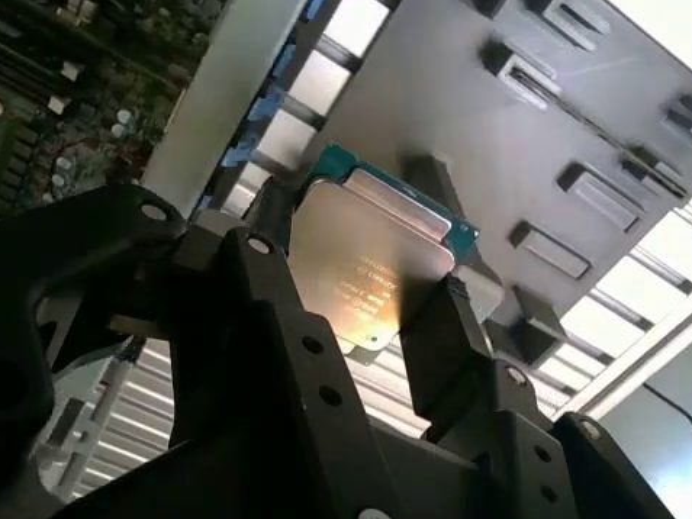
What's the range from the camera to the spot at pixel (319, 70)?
It's about 33.1 cm away.
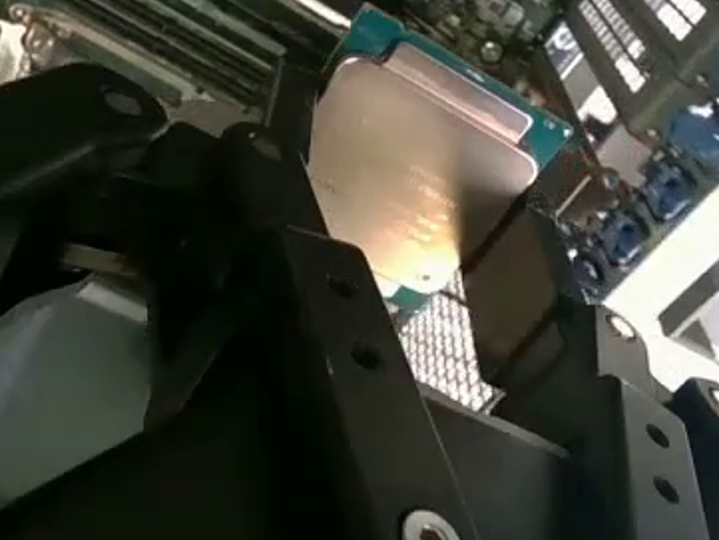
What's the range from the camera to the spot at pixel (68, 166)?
It's about 9.1 cm away.
